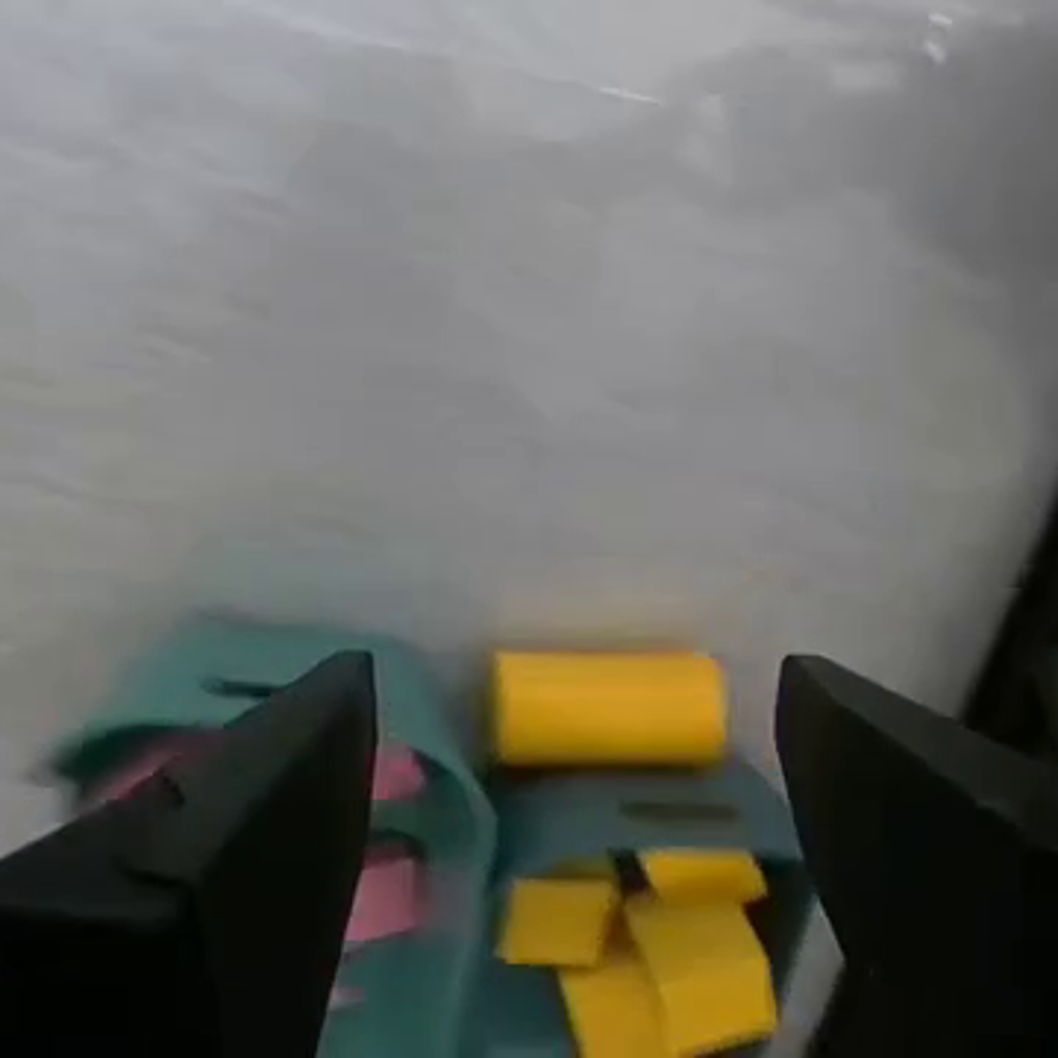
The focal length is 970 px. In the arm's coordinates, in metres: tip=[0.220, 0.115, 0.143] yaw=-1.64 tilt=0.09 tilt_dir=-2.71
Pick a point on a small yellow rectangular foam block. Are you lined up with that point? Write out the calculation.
Small yellow rectangular foam block: pixel (559, 909)
Spot straight below the gripper: (519, 345)
Gap right in the image ~ 0.008 m
Gap up in the image ~ -0.128 m
Image right, in the arm's axes = (cos(yaw), sin(yaw)) = (cos(-1.64), sin(-1.64)) = (-0.069, -0.998)
Image up, in the arm's axes = (-sin(yaw), cos(yaw)) = (0.998, -0.069)
Move = gap right * image right + gap up * image up = 0.008 * (-0.069, -0.998) + (-0.128) * (0.998, -0.069) = (-0.128, 0.001) m
Goal = tip + move = (0.220, 0.115) + (-0.128, 0.001) = (0.092, 0.116) m
Distance to move = sqrt((-0.128)**2 + 0.001**2) = 0.128 m
Lined up (within 0.02 m)? 0.128 >= 0.02, so no
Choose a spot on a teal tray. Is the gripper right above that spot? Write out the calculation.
Teal tray: pixel (201, 677)
Spot straight below the gripper: (519, 345)
Gap right in the image ~ -0.079 m
Gap up in the image ~ -0.069 m
Image right, in the arm's axes = (cos(yaw), sin(yaw)) = (cos(-1.64), sin(-1.64)) = (-0.069, -0.998)
Image up, in the arm's axes = (-sin(yaw), cos(yaw)) = (0.998, -0.069)
Move = gap right * image right + gap up * image up = -0.079 * (-0.069, -0.998) + (-0.069) * (0.998, -0.069) = (-0.063, 0.084) m
Goal = tip + move = (0.220, 0.115) + (-0.063, 0.084) = (0.157, 0.199) m
Distance to move = sqrt((-0.063)**2 + 0.084**2) = 0.105 m
Lined up (within 0.02 m)? 0.105 >= 0.02, so no
